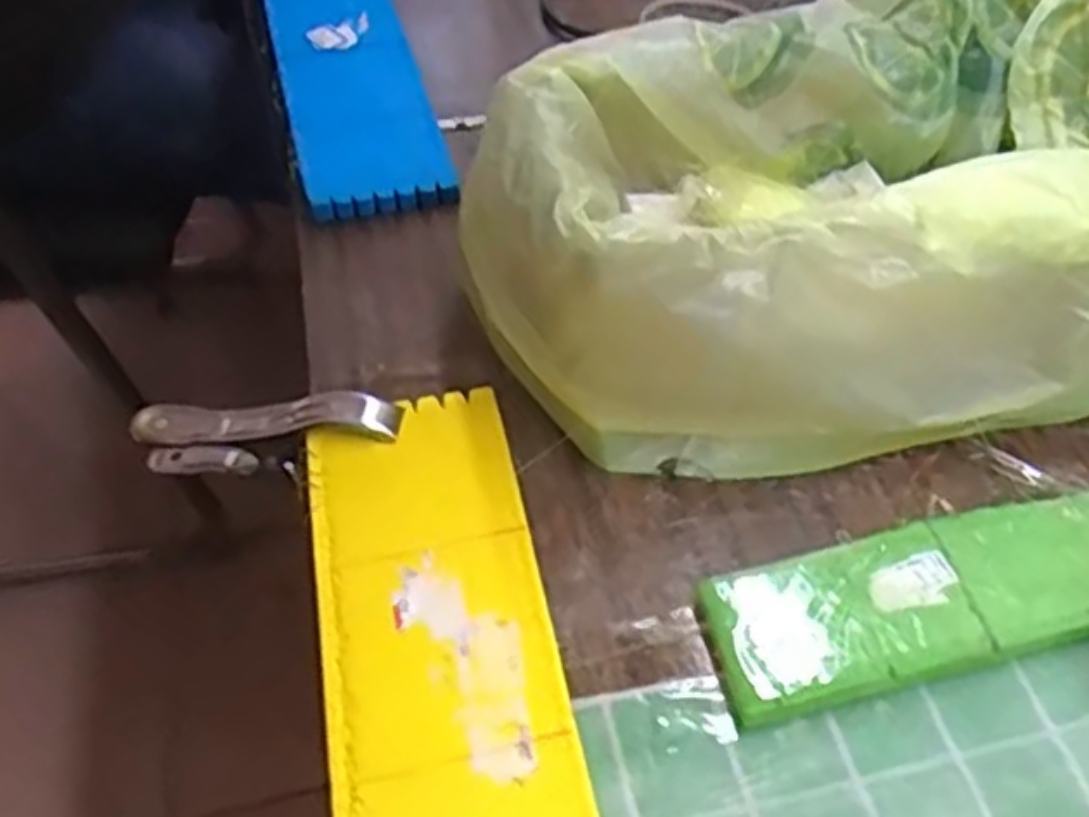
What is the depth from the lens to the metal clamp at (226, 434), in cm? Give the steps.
Edge pixels: (134, 440), (402, 419)
Real size across the line of sight ~ 11.8 cm
Size in pixels = sqrt((402 - 134)**2 + (440 - 419)**2) = 269 px
Focal length ~ 1040 px
Distance from the camera = focal length * real size / size in pixels = 1040 * 11.8 / 269 = 45.6 cm
